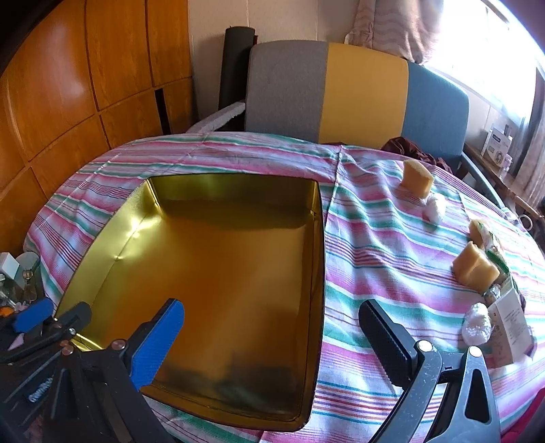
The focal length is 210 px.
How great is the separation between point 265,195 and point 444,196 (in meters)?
0.412

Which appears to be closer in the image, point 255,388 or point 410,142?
point 255,388

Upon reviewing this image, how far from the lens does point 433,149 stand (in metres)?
0.692

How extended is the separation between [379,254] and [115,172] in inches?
24.47

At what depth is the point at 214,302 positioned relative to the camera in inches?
8.14

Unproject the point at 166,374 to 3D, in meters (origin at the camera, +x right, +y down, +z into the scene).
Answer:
(-0.101, 0.131, 0.152)

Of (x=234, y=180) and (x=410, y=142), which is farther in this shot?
(x=410, y=142)

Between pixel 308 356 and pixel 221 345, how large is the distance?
8.1 centimetres

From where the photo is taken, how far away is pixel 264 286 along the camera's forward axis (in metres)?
0.220

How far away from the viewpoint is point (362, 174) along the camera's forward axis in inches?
14.14

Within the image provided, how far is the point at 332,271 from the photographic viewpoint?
0.231 meters

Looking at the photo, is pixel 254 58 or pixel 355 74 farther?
pixel 254 58

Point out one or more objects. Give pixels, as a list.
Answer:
- small carton [511,334]

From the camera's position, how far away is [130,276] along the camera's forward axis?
223 mm

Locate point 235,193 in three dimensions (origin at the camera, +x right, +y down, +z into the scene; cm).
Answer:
(-5.2, -6.6, 30.0)

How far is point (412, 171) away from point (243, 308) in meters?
0.378

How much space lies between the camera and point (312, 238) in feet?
0.861

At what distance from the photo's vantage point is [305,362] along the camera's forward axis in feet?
0.539
